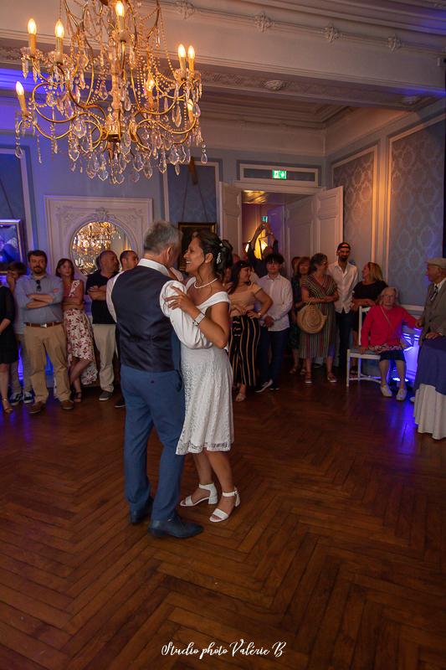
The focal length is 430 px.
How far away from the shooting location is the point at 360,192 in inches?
249

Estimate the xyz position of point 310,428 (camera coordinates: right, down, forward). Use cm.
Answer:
(80, 85, 389)

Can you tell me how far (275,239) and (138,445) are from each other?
7.85m

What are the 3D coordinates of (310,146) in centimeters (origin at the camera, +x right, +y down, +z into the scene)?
(143, -310, 700)

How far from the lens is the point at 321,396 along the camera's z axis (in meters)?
4.90

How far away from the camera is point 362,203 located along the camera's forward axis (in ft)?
20.5

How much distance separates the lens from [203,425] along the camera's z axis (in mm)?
2234

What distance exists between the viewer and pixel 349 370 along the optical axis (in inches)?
207

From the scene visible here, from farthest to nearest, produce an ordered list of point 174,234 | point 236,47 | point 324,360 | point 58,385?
point 324,360 > point 58,385 > point 236,47 > point 174,234

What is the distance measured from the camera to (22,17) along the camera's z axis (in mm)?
3379

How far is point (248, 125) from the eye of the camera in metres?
6.65

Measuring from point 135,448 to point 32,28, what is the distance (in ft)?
9.05

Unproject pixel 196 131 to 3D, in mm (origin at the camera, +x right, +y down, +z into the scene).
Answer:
(-215, -1638, 3428)

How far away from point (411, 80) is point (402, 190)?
1.31 m

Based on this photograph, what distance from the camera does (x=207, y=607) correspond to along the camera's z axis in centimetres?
182

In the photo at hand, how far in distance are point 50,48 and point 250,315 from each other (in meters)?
2.99

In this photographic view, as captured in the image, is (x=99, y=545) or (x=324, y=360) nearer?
(x=99, y=545)

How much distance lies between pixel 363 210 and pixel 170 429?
5.22 metres

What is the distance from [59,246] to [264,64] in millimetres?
3568

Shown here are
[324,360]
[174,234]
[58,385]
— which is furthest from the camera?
[324,360]

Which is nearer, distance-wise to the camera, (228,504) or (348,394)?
(228,504)

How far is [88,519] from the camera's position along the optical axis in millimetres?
2502

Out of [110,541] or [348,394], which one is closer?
[110,541]
